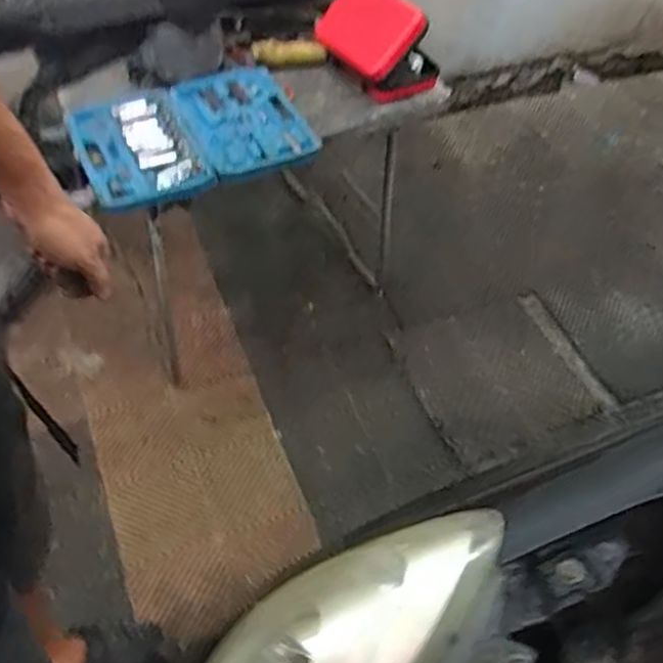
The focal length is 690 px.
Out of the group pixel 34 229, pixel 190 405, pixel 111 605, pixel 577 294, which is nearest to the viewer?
pixel 34 229

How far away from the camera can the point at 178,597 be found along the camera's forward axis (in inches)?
52.99

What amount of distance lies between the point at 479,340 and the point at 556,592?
135.8 centimetres

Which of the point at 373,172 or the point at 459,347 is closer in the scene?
the point at 459,347

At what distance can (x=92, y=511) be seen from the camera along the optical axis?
4.850 feet

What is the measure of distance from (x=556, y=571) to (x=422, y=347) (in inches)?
50.62

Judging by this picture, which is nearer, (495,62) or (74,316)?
(74,316)

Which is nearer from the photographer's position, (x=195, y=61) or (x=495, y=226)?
(x=195, y=61)

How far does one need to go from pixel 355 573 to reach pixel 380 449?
3.392 ft

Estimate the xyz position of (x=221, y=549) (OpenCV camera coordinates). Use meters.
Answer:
(-0.234, 0.464, 1.425)

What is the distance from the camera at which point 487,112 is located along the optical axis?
2446 mm

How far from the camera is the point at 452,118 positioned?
7.847ft

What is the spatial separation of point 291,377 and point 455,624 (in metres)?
1.262

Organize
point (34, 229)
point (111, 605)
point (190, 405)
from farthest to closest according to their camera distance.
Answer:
point (190, 405)
point (111, 605)
point (34, 229)

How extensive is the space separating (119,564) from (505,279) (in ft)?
4.157

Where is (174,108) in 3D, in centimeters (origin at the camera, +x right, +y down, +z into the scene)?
(-28.2, -39.5, 128.5)

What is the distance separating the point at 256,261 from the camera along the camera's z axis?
1.996 m

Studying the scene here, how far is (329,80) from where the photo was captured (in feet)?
4.584

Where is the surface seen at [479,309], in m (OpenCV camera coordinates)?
(0.402, -0.056, 1.910)

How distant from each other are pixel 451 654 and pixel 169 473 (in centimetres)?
116.1

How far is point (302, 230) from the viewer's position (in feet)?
6.767

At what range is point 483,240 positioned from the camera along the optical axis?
208.8 cm

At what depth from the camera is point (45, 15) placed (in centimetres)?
140.4
